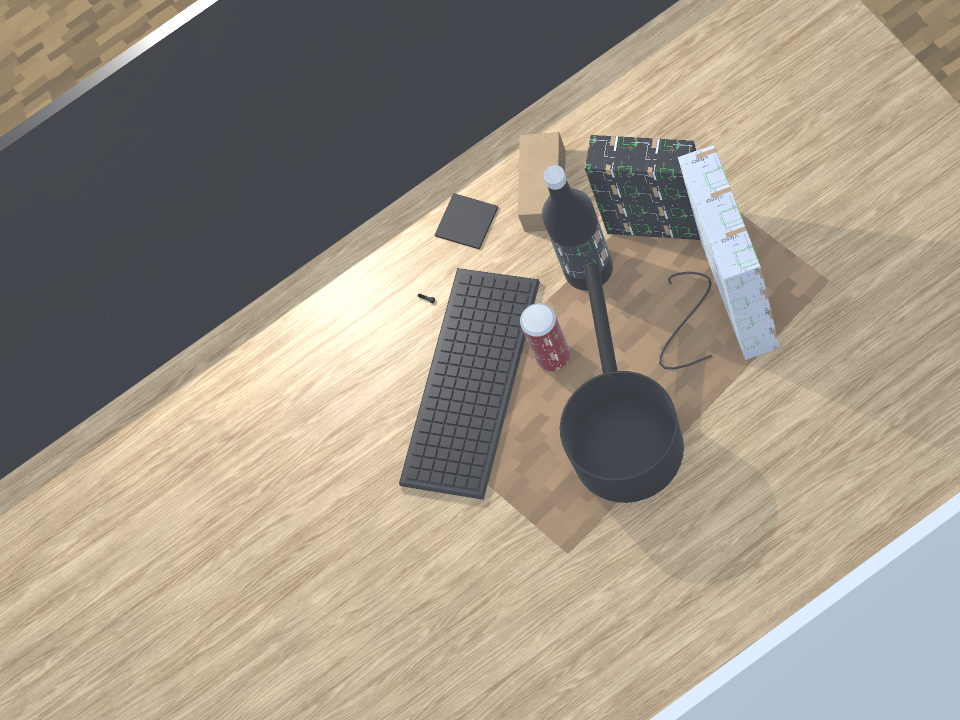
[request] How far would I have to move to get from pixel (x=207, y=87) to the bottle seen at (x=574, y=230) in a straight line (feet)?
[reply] About 1.9 feet
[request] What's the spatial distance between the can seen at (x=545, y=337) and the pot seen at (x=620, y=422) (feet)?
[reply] About 0.6 feet
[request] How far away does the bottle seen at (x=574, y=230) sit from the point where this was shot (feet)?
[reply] About 12.4 feet
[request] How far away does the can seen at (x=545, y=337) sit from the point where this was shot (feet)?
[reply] About 12.5 feet
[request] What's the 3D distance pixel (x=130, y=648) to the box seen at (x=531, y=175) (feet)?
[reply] About 3.1 feet
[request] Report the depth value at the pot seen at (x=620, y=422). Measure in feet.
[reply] About 12.6 feet
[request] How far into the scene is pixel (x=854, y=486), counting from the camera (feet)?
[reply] About 12.3 feet
